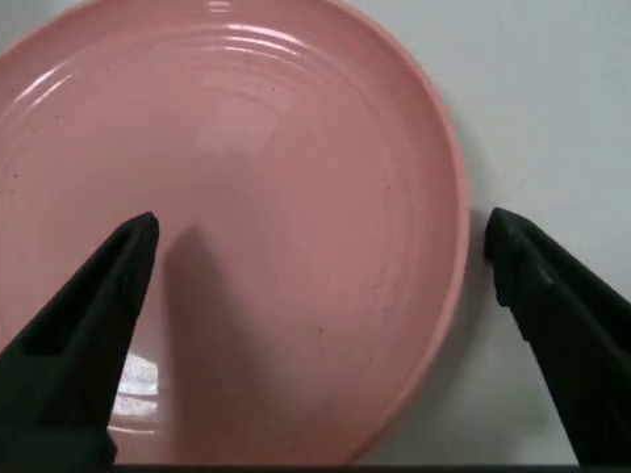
[INFO] the point at [329, 308] depth: 12.2 centimetres
[INFO] the point at [78, 382]–the point at [466, 210] distance: 9.3 centimetres
[INFO] true distance the point at [329, 308] to the point at [188, 267]: 4.5 centimetres
[INFO] spatial distance the point at [120, 44] to the point at [183, 346]: 11.2 centimetres
[INFO] the point at [120, 44] distance from viewpoint: 15.3 centimetres
[INFO] nearest to cam (the point at [188, 267]|the point at [466, 210]): the point at [466, 210]
